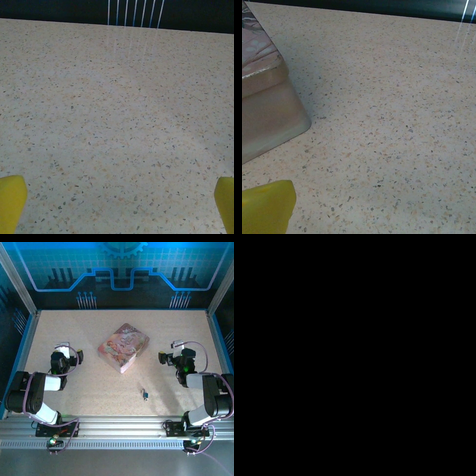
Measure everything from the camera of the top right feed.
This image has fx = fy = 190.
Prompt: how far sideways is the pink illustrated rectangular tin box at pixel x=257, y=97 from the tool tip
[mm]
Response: Left by 104 mm

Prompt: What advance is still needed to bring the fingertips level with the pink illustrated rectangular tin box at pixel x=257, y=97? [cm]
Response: 7.3 cm

